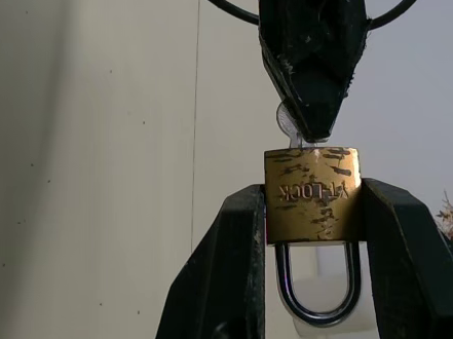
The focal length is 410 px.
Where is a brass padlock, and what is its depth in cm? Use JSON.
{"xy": [312, 194], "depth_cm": 9.5}
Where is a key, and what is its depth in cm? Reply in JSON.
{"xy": [285, 121], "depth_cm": 10.7}
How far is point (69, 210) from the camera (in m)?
0.228
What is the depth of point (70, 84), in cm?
25.2
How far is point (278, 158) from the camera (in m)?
0.099
